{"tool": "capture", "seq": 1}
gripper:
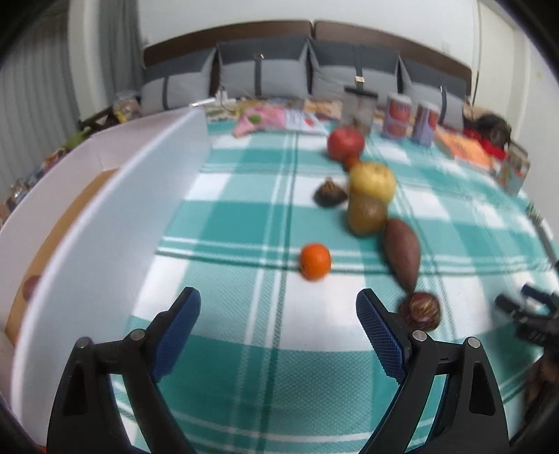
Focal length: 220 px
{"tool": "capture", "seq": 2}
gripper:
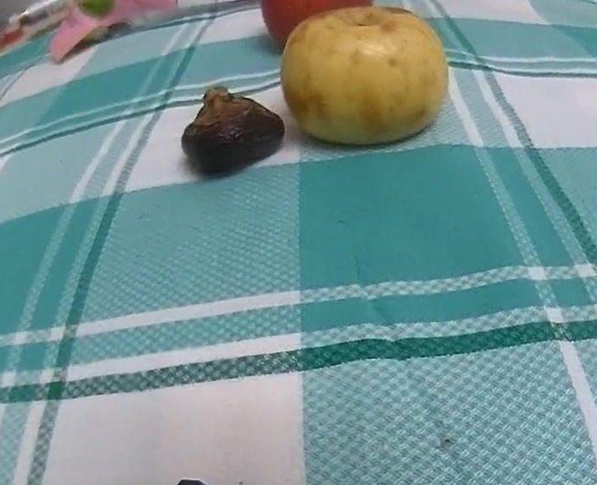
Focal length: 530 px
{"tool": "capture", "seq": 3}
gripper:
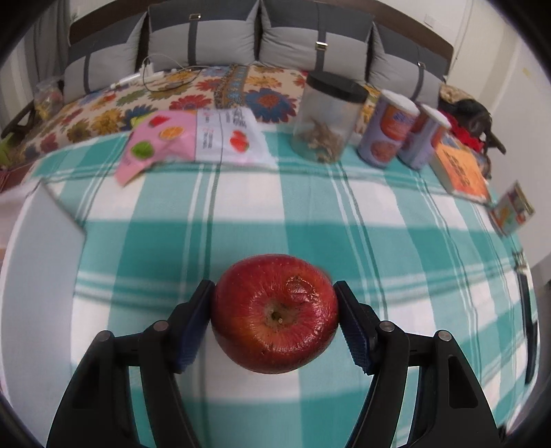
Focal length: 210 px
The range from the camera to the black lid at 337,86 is 8 inches.
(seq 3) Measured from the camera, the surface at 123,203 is 9 inches away.
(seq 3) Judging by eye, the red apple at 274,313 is 3 inches from the camera.
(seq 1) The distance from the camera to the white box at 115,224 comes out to 6 inches.
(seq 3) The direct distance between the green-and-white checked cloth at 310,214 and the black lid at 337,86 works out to 6 inches.
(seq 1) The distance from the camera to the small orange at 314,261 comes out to 7 inches.
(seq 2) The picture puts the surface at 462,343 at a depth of 5 inches.
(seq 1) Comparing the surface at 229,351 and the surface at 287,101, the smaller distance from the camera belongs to the surface at 229,351.
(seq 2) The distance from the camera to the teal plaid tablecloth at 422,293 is 6 inches.
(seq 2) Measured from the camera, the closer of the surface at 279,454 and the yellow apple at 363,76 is the surface at 279,454.
